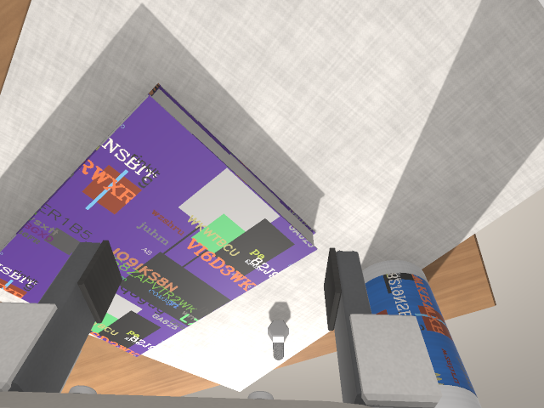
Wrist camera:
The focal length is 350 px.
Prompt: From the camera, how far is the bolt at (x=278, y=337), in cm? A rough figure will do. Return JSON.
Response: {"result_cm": 35}

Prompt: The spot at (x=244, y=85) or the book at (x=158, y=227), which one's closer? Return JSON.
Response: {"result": "spot at (x=244, y=85)"}

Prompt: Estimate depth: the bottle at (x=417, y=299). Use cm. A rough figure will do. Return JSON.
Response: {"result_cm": 28}

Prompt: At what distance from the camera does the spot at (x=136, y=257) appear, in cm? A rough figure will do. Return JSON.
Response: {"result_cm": 29}

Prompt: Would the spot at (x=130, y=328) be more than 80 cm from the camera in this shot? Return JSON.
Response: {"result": false}

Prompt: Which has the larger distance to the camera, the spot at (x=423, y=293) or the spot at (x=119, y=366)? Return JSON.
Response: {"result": "spot at (x=119, y=366)"}

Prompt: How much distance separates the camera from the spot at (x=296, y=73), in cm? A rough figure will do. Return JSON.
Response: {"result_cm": 22}

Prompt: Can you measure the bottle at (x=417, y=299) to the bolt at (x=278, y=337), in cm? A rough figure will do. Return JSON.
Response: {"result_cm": 14}

